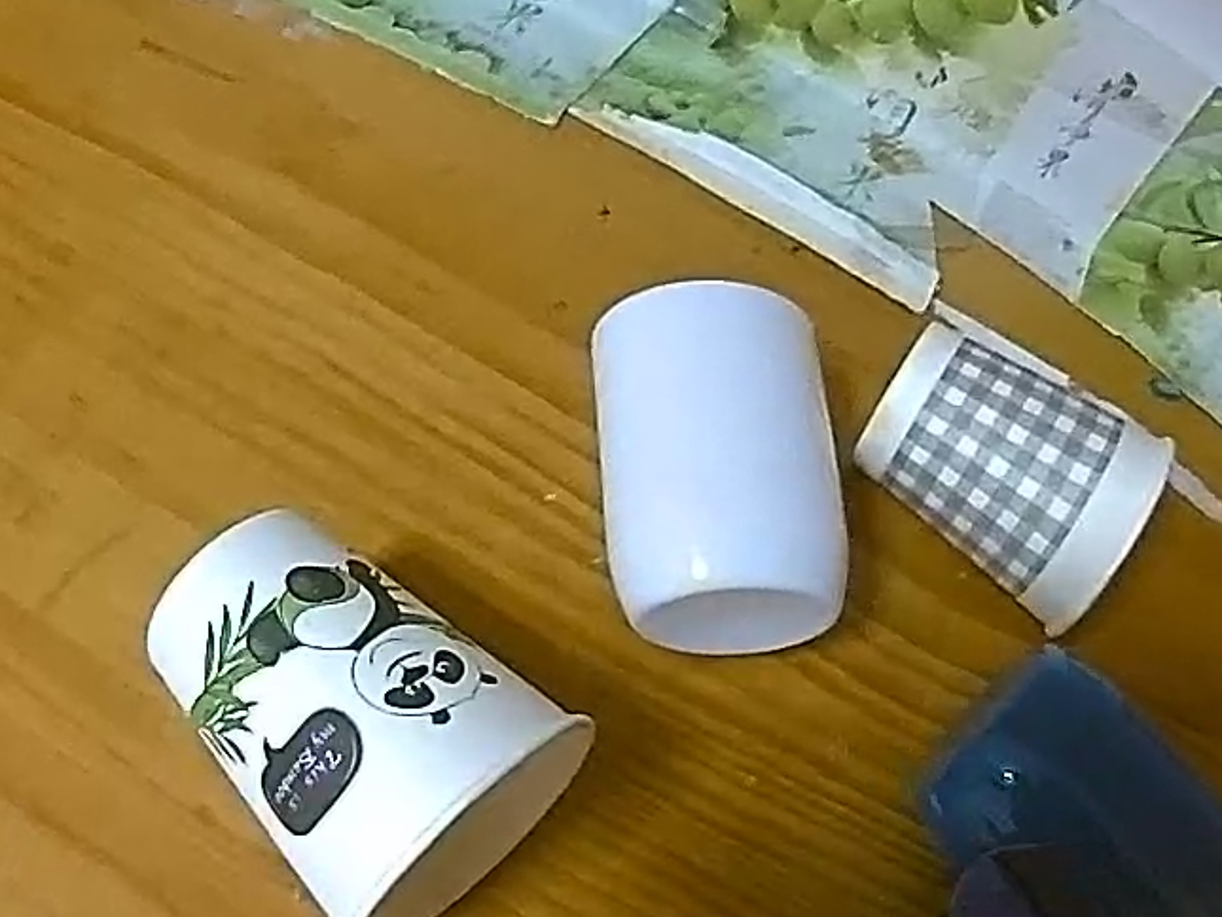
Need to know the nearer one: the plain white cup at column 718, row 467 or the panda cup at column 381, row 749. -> Looks like the panda cup.
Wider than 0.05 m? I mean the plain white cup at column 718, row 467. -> yes
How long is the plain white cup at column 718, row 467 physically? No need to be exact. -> close to 10 cm
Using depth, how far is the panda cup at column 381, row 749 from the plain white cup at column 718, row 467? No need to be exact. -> Best guess: 12 cm.
